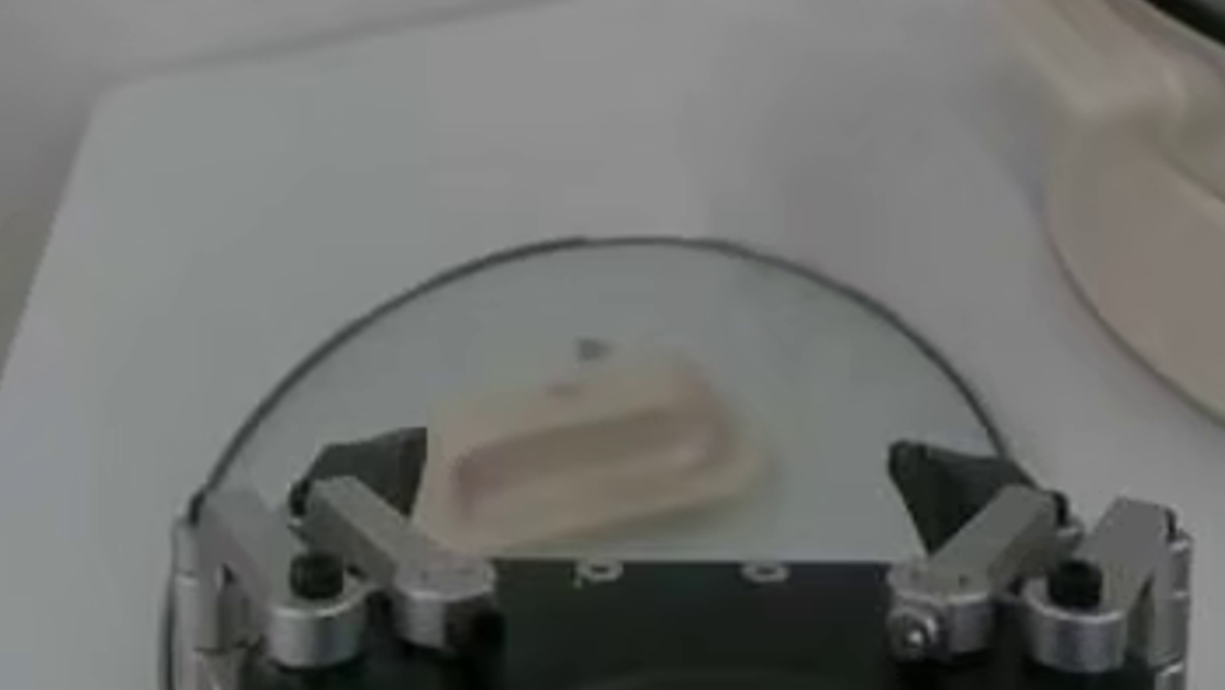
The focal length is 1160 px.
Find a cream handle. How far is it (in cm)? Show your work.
Pixel: (593, 436)
Opposite edges: (564, 378), (597, 525)
Size in the image = sqrt((597 - 564)^2 + (525 - 378)^2) = 151 px
True size: about 4.8 cm
Distance from the camera = focal length * true size / size in the image = 1160 * 4.8 / 151 = 36.9 cm
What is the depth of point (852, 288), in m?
0.455
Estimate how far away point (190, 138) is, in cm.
59.2
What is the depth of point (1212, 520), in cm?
36.4
